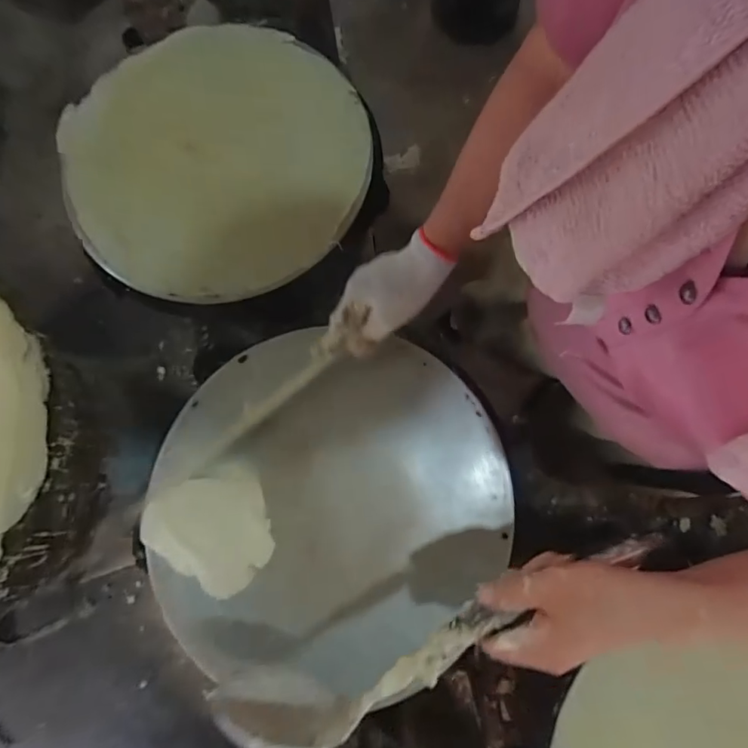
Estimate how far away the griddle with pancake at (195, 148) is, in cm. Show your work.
Opposite edges: (58, 156), (374, 156)
Physical size ≈ 39.9 cm
Size in the image = 374 − 58 = 316 px
Focal length ≈ 510 px
Depth = focal length × physical size ÷ size in the image = 510 × 39.9 ÷ 316 = 64.4 cm
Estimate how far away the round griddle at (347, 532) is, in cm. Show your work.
Opposite edges: (148, 497), (513, 497)
Physical size ≈ 39.6 cm
Size in the image = 513 − 148 = 365 px
Depth = focal length × physical size ÷ size in the image = 510 × 39.6 ÷ 365 = 55.3 cm
